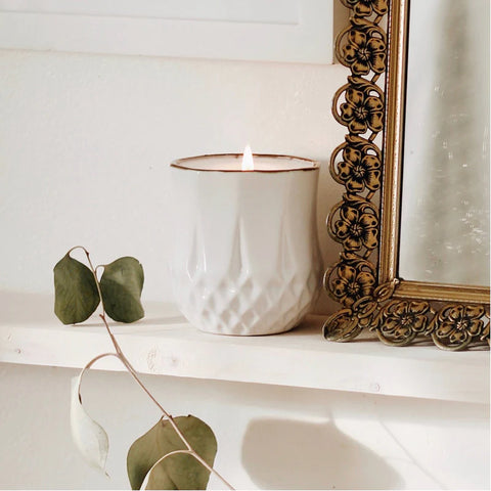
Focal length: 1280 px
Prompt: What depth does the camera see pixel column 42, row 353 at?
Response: Maybe 74.7 centimetres.

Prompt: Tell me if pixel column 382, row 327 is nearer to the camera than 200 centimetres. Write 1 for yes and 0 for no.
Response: 1

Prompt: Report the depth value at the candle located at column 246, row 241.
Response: 70.8 centimetres or so.

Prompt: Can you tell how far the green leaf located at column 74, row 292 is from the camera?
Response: Close to 74.7 centimetres.

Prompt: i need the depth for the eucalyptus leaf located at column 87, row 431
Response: 70.5 centimetres, roughly.

